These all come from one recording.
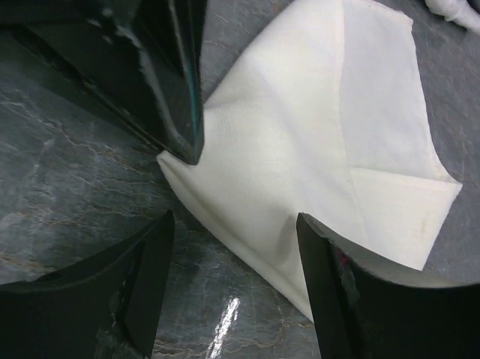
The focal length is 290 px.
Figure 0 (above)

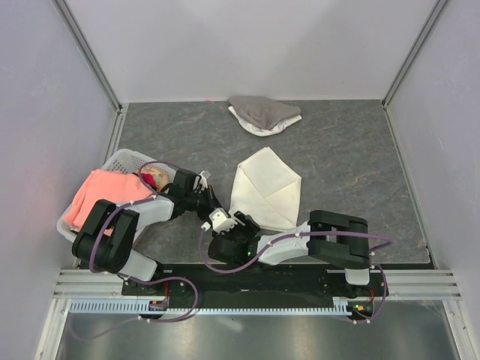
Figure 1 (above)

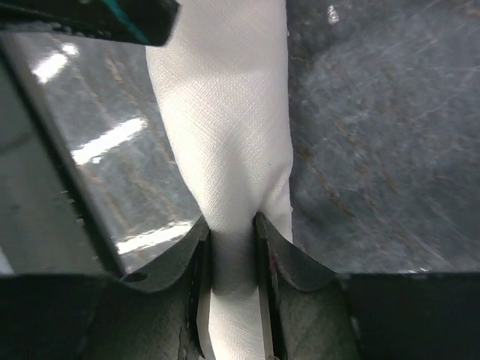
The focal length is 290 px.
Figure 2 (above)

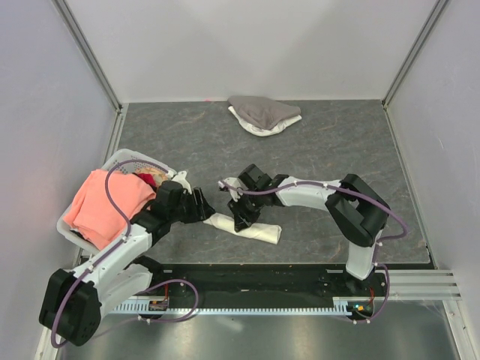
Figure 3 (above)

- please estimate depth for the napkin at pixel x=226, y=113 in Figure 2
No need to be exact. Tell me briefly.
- 11 cm or so.
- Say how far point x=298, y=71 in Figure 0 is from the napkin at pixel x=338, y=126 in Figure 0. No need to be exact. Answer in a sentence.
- The distance is about 6 cm.
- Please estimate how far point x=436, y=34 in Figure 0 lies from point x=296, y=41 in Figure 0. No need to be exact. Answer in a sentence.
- I'd say 28 cm.
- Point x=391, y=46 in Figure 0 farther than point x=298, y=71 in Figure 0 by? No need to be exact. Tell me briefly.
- About 9 cm further away.
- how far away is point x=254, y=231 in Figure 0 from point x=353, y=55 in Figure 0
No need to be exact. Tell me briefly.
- Around 20 cm, point to point.
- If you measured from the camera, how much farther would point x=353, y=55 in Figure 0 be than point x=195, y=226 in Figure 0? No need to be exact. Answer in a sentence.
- Point x=353, y=55 in Figure 0 is farther by 10 cm.
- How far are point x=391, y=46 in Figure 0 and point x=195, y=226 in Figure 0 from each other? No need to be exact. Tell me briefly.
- About 29 cm.
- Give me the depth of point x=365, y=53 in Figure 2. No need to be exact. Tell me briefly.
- Looks like 12 cm.
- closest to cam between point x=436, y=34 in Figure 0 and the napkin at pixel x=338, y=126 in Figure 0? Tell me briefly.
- The napkin at pixel x=338, y=126 in Figure 0.
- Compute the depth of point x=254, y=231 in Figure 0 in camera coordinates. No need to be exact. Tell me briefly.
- 17 cm or so.
